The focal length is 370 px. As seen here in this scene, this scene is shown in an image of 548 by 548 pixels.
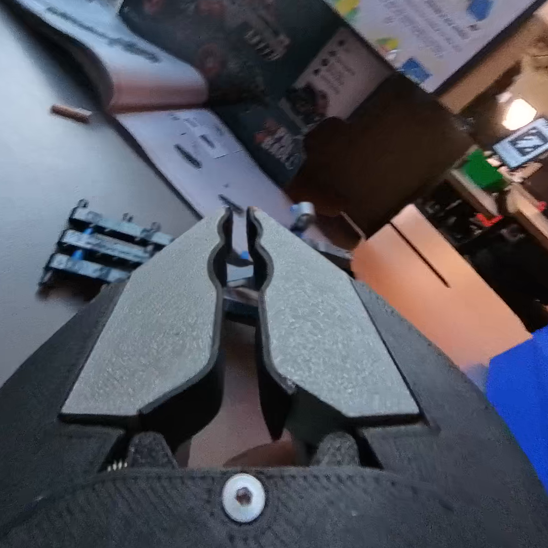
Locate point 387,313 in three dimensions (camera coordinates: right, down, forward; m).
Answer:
(0.026, 0.009, 0.090)

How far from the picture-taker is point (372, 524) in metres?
0.05

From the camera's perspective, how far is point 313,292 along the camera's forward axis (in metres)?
0.09

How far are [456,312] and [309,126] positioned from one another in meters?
0.30

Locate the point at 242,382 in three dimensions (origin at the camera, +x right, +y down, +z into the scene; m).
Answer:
(-0.018, 0.056, 0.199)

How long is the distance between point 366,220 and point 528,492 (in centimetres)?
37.6

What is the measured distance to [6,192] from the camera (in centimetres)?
16.7

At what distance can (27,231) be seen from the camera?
0.538 feet

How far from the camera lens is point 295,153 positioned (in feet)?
1.07

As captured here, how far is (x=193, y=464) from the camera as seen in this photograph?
0.16 metres

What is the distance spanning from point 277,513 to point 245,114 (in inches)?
13.62

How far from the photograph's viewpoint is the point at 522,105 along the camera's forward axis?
2918 millimetres

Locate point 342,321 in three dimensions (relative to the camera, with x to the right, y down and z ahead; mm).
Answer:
(15, 10, 86)

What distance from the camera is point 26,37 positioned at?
240 millimetres

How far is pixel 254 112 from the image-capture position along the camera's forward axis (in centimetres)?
33.7
